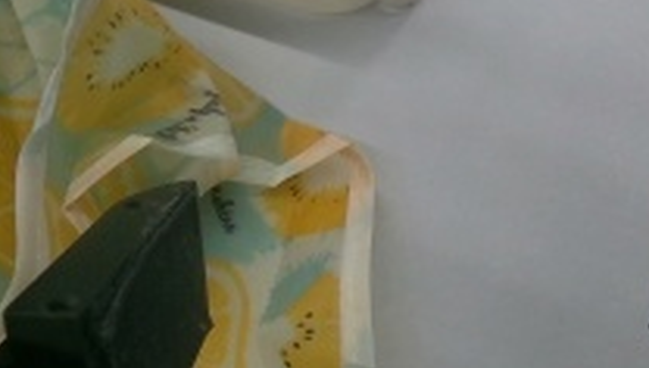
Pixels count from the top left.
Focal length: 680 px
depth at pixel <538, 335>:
0.153 meters
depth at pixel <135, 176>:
0.149 meters
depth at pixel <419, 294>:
0.166 meters
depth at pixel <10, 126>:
0.168 meters
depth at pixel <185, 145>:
0.157 meters
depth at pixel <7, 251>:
0.149 meters
